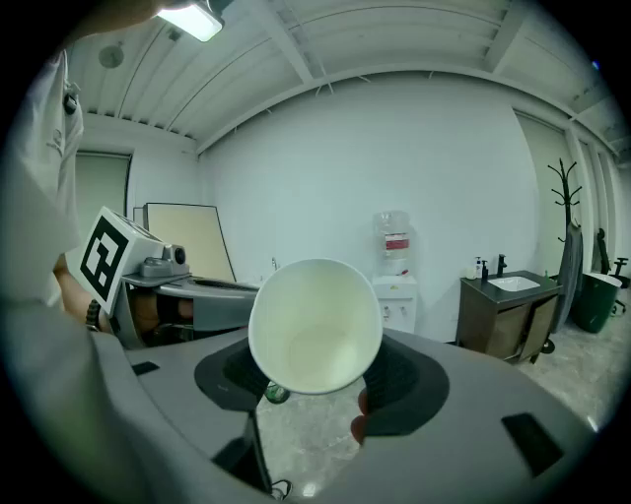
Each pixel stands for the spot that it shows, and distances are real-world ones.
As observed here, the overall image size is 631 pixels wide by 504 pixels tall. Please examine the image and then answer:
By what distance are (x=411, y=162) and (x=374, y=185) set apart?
36.7 centimetres

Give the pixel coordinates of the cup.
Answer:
(315, 327)

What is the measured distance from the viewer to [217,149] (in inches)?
67.67

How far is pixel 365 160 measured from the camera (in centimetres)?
110.0

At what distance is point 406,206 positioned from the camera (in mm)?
1040

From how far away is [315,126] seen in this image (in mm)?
1197

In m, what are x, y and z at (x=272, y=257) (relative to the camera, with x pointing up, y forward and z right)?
(-0.072, 1.547, -0.469)

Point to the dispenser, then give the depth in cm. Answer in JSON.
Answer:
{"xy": [396, 281], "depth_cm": 91.1}

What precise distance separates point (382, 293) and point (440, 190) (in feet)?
3.049

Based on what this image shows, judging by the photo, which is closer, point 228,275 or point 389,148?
point 389,148

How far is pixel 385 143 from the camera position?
101.4cm

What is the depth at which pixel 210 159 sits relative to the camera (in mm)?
1790

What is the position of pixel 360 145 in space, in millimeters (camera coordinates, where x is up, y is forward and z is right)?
(904, 1091, 373)

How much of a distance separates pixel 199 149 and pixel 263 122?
1.210m

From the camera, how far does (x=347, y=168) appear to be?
1161mm

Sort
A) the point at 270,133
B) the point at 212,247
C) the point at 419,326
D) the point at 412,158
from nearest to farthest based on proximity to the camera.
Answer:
the point at 412,158 < the point at 419,326 < the point at 270,133 < the point at 212,247

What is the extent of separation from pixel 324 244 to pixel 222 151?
200.5cm

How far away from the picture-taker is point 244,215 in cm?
163.0

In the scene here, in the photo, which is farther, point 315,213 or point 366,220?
point 315,213
